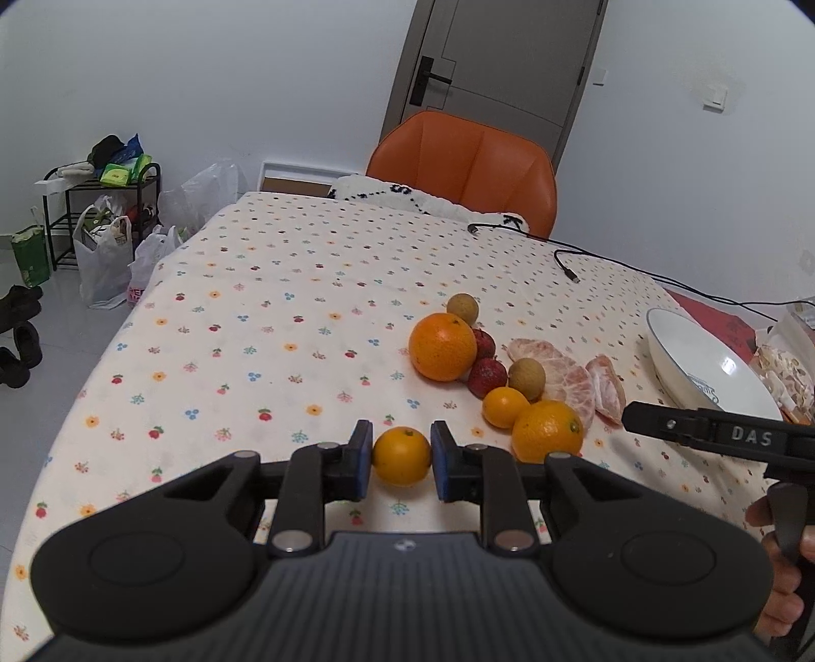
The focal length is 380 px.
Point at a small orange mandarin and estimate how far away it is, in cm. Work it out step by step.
Position in the image: (401, 454)
Edges: (401, 426), (401, 487)
Span in pixels = 487 - 426 = 61 px
Physical span ≈ 2.4 cm
Depth = focal length · physical span / span in pixels = 380 · 2.4 / 61 = 15.0 cm
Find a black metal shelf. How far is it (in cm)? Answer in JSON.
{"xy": [102, 189], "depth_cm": 114.1}
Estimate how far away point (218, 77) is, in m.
1.18
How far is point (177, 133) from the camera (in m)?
1.28
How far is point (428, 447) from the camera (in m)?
0.14
